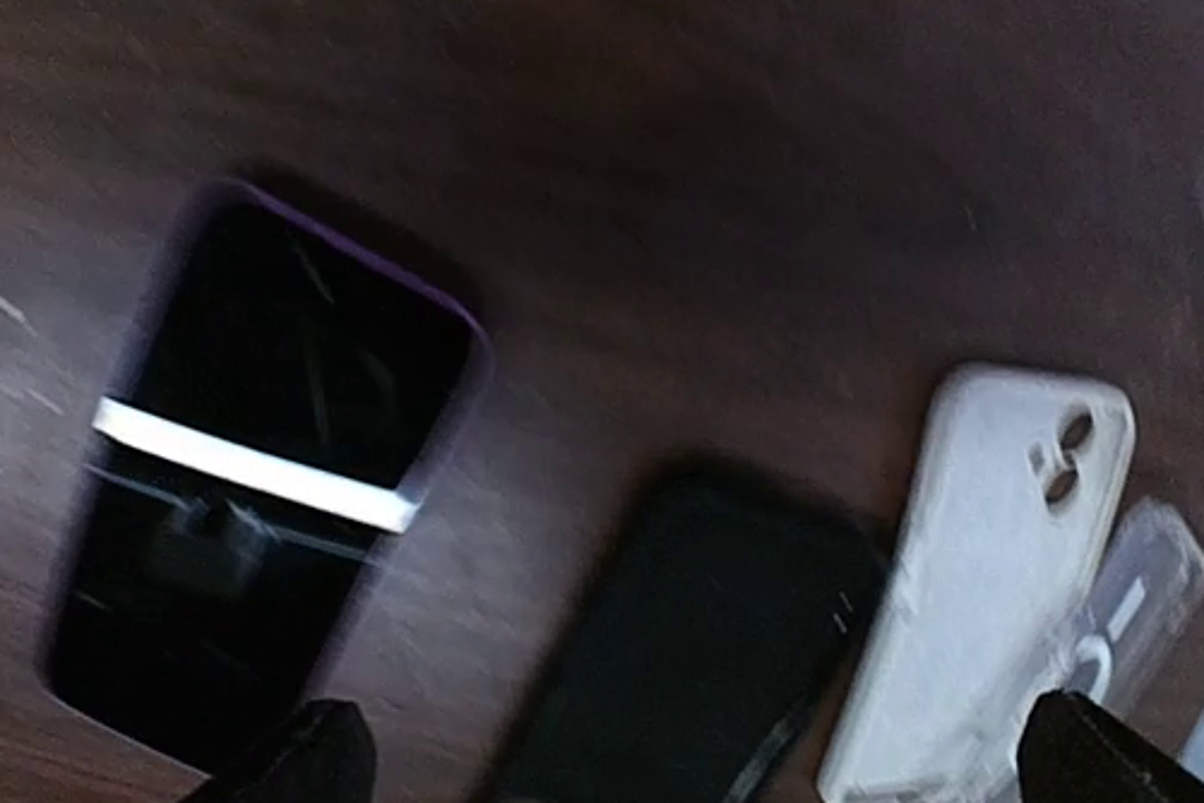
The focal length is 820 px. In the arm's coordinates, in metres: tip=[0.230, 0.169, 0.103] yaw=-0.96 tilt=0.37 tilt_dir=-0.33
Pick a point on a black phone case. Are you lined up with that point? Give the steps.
Black phone case: at (731, 599)
Going straight down, the gripper lands at: (563, 479)
Gap right in the image: about 0.041 m
Gap up in the image: about -0.039 m
Image right, in the arm's axes = (cos(yaw), sin(yaw)) = (cos(-0.96), sin(-0.96)) = (0.574, -0.819)
Image up, in the arm's axes = (-sin(yaw), cos(yaw)) = (0.819, 0.574)
Move = gap right * image right + gap up * image up = 0.041 * (0.574, -0.819) + (-0.039) * (0.819, 0.574) = (-0.008, -0.056) m
Goal = tip + move = (0.230, 0.169) + (-0.008, -0.056) = (0.222, 0.113) m
Distance to move = sqrt((-0.008)^2 + (-0.056)^2) = 0.057 m
Lined up (within 0.02 m)? 0.057 >= 0.02, so no
